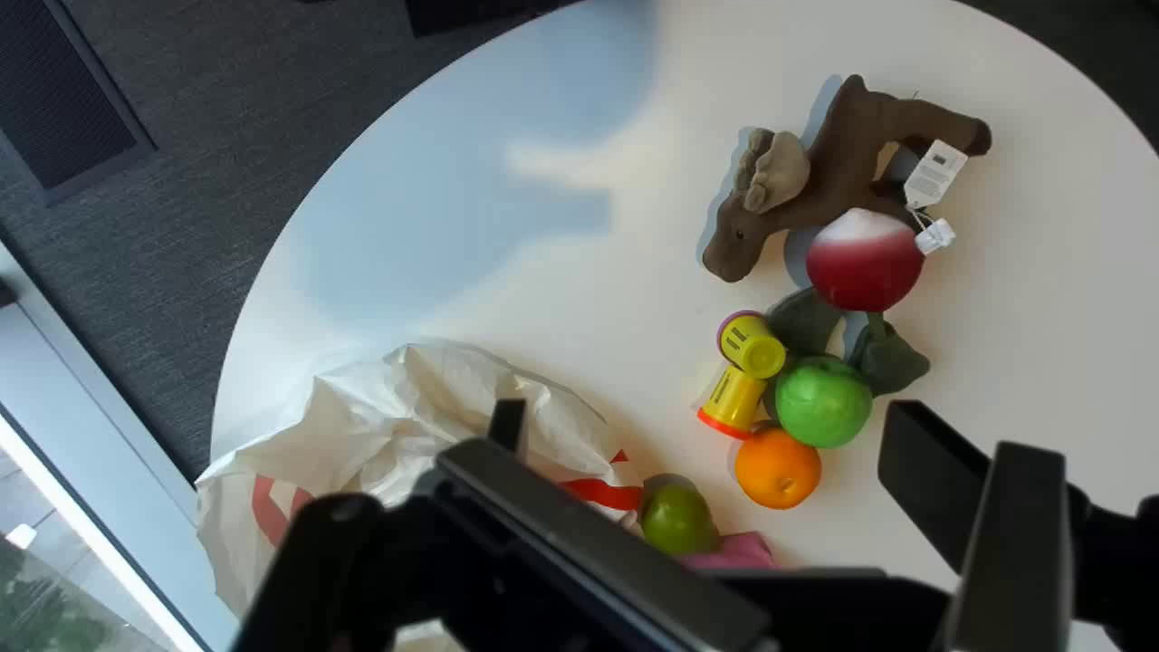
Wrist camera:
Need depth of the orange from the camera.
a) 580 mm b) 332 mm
a) 580 mm
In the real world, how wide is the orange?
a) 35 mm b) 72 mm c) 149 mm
b) 72 mm
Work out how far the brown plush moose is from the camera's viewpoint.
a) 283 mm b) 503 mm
b) 503 mm
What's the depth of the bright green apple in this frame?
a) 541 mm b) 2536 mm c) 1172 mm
a) 541 mm
